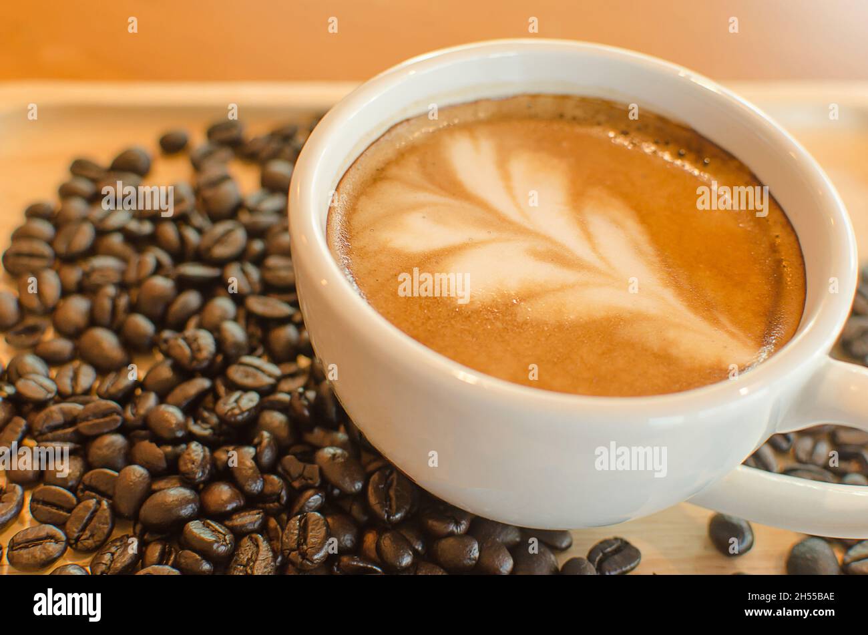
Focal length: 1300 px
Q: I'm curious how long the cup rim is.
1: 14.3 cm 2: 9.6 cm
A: 2
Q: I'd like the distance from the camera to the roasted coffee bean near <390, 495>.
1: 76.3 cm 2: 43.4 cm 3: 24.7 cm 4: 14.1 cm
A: 3
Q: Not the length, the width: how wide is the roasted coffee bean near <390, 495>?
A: 0.9 cm
